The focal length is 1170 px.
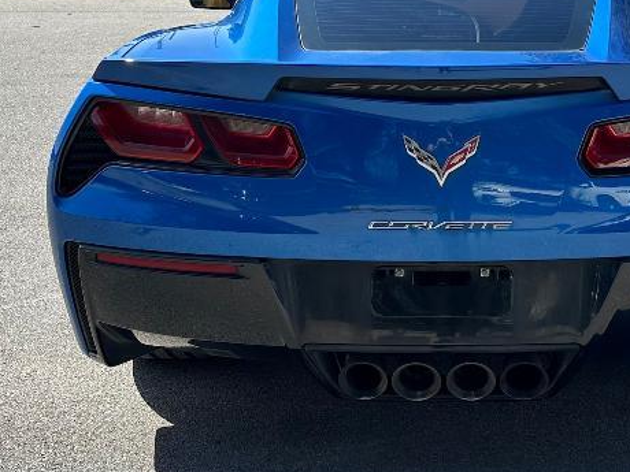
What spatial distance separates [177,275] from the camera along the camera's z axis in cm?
283

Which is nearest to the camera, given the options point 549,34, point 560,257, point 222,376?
point 560,257

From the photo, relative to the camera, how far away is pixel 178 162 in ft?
9.31

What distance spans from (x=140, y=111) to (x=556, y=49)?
105cm

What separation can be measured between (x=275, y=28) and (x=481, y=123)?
801 mm

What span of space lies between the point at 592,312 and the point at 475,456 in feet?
2.23

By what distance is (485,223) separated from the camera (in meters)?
2.60

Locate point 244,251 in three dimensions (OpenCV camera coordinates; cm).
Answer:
(-16, 3, 273)

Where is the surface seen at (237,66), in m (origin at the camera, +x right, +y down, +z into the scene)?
(-0.18, -0.41, 2.83)

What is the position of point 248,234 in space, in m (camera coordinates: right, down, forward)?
(-0.15, 0.00, 2.72)

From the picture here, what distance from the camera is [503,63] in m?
2.69

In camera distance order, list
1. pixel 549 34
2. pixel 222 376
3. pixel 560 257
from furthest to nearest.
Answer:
1. pixel 222 376
2. pixel 549 34
3. pixel 560 257

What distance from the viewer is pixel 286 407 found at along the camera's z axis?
138 inches

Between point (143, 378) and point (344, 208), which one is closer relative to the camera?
point (344, 208)

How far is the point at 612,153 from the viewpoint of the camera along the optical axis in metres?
2.65

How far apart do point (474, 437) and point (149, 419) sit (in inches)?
37.1

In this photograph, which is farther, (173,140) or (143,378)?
(143,378)

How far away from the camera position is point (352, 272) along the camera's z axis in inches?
105

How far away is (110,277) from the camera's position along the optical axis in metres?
2.93

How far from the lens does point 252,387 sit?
364cm

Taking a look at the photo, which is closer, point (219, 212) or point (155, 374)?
point (219, 212)

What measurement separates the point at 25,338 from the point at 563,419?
1.86m

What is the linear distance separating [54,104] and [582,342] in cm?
610
